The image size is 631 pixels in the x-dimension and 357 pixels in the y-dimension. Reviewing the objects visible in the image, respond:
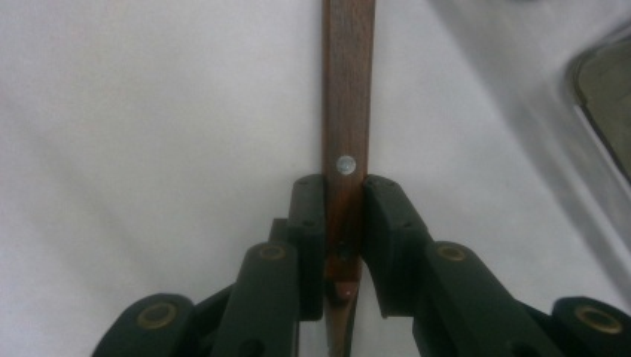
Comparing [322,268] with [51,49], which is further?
[51,49]

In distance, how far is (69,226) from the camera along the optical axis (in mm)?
106

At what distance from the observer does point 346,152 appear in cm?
8.4

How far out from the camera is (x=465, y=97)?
0.360 feet

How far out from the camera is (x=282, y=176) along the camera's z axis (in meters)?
0.109

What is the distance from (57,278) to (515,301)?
0.432 ft

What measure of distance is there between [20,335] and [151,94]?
3.62 inches

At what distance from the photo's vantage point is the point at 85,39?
0.333 ft

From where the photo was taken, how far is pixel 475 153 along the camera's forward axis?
112mm

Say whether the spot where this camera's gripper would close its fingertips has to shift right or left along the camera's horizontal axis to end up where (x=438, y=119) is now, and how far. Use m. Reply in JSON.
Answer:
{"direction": "right", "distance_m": 0.033}

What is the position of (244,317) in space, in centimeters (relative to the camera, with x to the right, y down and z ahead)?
(-1.1, 2.1, 5.0)

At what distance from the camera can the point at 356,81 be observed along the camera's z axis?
8.2 centimetres

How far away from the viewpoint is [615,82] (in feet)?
0.313

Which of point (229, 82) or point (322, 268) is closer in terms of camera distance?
point (322, 268)

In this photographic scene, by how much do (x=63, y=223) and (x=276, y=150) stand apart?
2.92 inches

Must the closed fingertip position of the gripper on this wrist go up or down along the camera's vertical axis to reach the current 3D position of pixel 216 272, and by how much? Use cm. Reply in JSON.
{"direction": "down", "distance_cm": 2.6}

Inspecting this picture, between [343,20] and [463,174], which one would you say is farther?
[463,174]

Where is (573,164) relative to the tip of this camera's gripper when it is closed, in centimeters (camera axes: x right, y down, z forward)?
(8.3, -1.2, 0.1)

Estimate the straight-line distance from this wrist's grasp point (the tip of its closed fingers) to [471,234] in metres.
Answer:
0.048

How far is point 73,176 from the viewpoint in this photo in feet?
0.344

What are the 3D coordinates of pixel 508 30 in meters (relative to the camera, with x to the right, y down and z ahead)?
(0.065, -0.050, 0.109)

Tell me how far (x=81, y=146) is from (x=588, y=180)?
0.570 ft

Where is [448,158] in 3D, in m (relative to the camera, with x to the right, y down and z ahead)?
(0.046, -0.007, 0.111)

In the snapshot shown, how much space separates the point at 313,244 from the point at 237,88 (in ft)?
0.205

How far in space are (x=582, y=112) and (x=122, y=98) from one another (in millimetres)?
155
